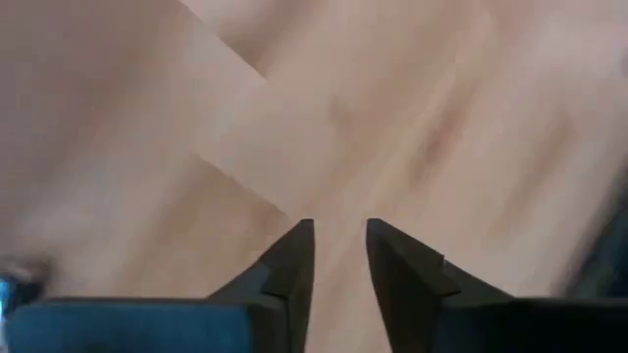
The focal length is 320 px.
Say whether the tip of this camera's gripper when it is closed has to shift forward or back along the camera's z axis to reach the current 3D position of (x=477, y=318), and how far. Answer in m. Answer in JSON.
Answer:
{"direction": "back", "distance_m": 0.062}

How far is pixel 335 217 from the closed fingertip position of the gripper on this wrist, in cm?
4.8

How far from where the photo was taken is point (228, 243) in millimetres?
135

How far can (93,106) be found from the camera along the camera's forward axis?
104 mm

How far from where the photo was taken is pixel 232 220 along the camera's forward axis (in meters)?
0.134

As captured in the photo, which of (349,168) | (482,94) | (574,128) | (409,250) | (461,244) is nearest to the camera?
(409,250)

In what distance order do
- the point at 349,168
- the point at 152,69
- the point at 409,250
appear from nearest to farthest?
the point at 409,250 < the point at 152,69 < the point at 349,168

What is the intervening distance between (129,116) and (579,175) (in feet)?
1.042

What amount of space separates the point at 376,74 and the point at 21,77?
0.428ft

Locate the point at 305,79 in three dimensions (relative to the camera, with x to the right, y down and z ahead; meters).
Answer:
(-0.004, -0.042, 0.135)

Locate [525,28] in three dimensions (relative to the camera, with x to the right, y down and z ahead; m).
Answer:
(0.126, -0.091, 0.189)

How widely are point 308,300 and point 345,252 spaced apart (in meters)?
0.081

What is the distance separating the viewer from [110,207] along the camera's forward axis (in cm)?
11.2

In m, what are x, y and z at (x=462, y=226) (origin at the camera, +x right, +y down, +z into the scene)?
(0.094, 0.030, 0.203)

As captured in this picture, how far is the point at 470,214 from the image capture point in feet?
0.670

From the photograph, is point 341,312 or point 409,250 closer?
point 409,250

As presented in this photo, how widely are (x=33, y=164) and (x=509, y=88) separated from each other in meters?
0.236

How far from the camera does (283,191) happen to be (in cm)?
14.2

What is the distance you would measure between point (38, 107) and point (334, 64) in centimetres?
10.6

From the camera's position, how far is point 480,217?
0.688 feet

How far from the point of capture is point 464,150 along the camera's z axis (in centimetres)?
18.9

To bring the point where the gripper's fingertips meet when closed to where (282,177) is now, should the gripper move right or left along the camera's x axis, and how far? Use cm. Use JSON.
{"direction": "left", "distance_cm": 2.5}

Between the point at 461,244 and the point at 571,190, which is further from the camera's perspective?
the point at 571,190

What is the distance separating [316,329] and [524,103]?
0.191 m

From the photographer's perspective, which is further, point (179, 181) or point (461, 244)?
point (461, 244)

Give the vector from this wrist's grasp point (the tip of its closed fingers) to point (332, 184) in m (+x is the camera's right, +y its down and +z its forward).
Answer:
(-0.002, -0.016, 0.042)

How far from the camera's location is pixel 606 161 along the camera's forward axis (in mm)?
273
